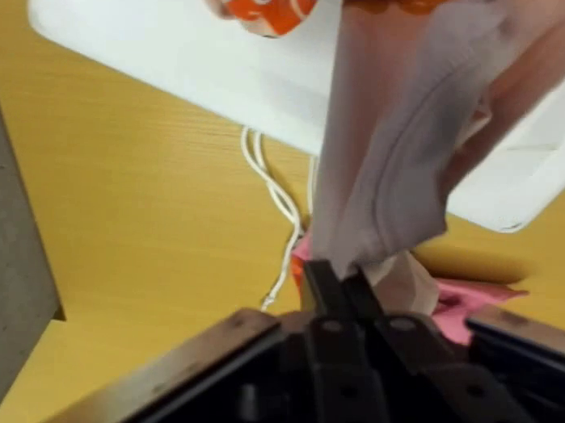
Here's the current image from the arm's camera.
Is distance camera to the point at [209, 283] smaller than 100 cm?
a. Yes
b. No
a.
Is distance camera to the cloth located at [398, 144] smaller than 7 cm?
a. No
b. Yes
a.
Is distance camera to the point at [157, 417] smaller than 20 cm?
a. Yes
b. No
a.
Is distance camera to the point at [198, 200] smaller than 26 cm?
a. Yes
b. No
b.
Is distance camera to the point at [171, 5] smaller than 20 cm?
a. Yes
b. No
b.
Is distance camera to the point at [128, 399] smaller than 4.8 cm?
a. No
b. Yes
a.
